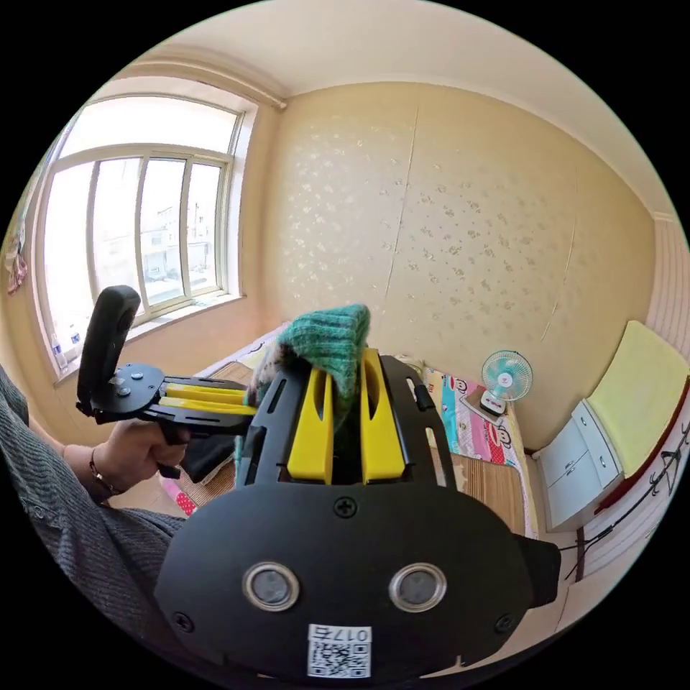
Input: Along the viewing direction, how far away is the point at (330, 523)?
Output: 41 mm from the camera.
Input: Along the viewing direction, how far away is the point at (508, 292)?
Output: 1118 mm from the camera.
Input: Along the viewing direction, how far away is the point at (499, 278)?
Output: 1111 mm from the camera.
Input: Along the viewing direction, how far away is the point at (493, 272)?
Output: 1112 mm from the camera.
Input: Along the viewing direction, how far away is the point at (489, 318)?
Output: 1250 mm from the camera.
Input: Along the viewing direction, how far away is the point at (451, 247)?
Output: 1168 mm from the camera.
